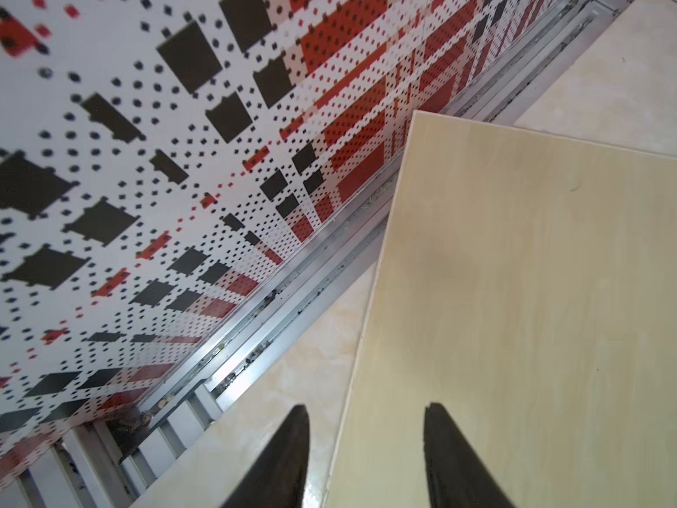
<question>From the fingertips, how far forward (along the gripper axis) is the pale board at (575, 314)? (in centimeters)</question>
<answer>13.2 centimeters</answer>
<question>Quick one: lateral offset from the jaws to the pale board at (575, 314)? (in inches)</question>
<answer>right by 6.8 inches</answer>
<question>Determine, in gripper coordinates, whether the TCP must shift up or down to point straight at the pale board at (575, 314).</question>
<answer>down</answer>
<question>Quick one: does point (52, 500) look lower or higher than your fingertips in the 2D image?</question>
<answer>lower</answer>
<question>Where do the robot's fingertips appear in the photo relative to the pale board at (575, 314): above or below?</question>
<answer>below</answer>
